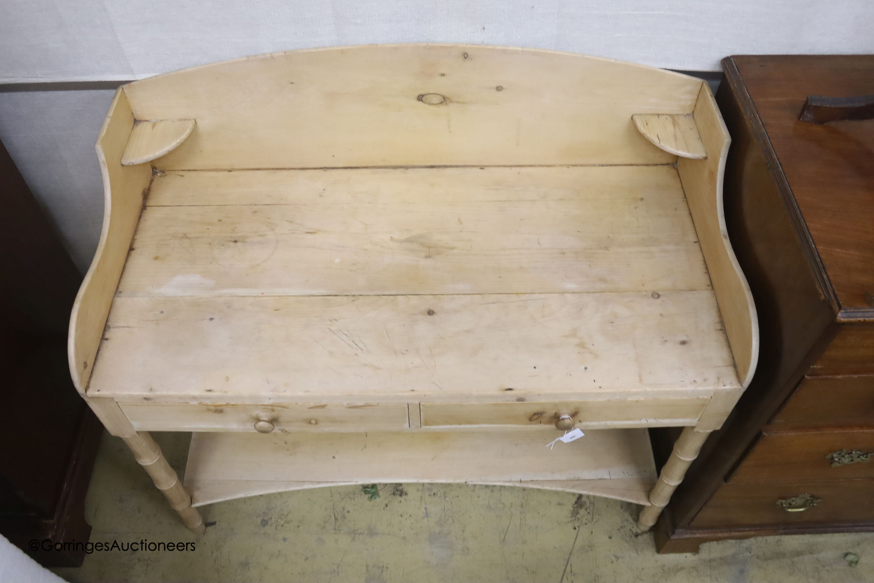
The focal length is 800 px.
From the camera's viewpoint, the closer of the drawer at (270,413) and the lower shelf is the drawer.
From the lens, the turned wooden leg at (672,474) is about 4.8 feet away.
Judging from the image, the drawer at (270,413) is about 1.5 feet long.
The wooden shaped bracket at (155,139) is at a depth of 4.7 feet.
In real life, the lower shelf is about 3.1 feet long.
